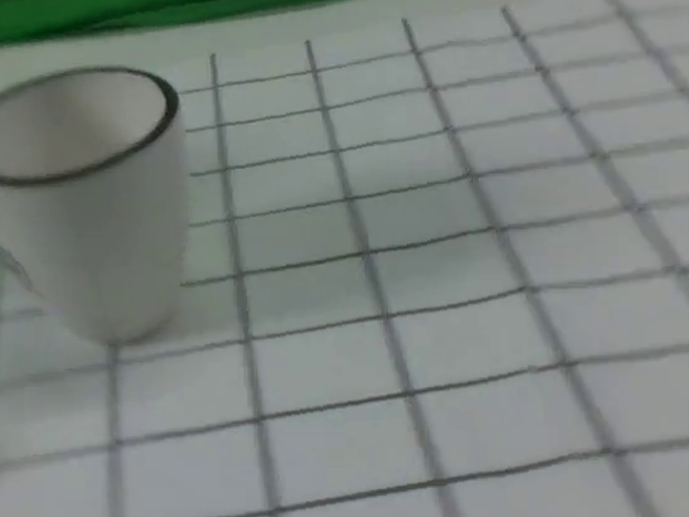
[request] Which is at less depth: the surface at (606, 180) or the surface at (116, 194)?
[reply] The surface at (116, 194).
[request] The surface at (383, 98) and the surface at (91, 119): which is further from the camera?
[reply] The surface at (383, 98).
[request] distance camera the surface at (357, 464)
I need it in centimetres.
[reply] ~33.4 centimetres.
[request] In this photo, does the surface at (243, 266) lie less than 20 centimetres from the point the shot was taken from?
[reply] No.
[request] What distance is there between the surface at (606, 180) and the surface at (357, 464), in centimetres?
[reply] ~17.9 centimetres.
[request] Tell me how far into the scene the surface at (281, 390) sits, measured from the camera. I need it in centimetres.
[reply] ~36.5 centimetres.
